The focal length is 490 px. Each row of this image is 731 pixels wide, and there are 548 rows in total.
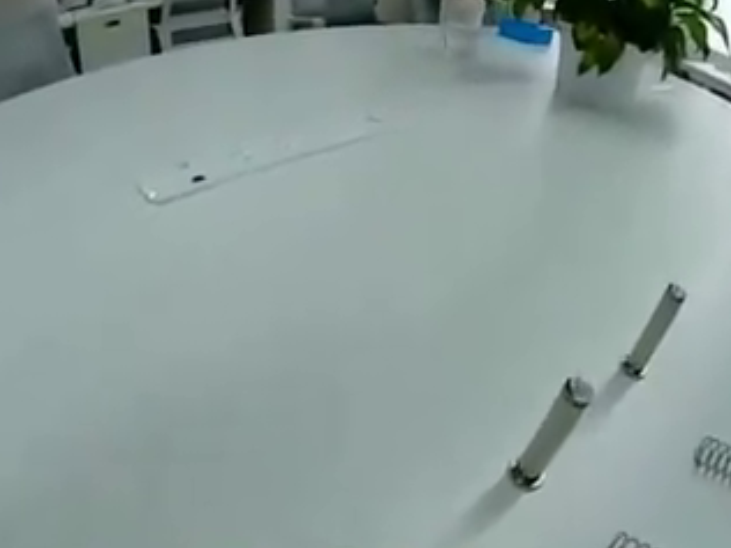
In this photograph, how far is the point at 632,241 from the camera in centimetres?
36.5

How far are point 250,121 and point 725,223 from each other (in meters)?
0.533

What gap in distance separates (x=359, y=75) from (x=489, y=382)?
0.589 m

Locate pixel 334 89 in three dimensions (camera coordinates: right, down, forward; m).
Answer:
(-0.040, -0.249, 0.622)

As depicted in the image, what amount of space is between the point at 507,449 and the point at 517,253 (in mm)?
163

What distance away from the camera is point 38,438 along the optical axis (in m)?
0.181

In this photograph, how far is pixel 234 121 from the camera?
0.502 metres

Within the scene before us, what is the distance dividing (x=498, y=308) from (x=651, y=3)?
60.2 centimetres

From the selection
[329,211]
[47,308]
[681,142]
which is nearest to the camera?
[47,308]

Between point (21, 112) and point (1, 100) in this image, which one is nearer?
point (21, 112)

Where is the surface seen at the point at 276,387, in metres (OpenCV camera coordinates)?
(-0.042, 0.052, 0.221)

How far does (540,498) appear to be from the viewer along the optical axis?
0.181 metres

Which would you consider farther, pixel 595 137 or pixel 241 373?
pixel 595 137

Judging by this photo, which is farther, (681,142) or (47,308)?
(681,142)

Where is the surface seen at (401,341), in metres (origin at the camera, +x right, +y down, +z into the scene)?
(0.019, 0.035, 0.251)

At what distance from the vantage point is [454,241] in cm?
33.2

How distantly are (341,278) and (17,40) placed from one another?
1.084 m

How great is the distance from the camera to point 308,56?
0.796 metres

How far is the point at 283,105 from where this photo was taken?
0.556 meters

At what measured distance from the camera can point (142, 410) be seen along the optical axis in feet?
0.663

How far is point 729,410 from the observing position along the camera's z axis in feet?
0.733

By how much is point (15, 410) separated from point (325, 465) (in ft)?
0.523

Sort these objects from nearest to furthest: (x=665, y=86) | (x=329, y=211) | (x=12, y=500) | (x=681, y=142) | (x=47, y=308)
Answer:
(x=12, y=500)
(x=47, y=308)
(x=329, y=211)
(x=681, y=142)
(x=665, y=86)
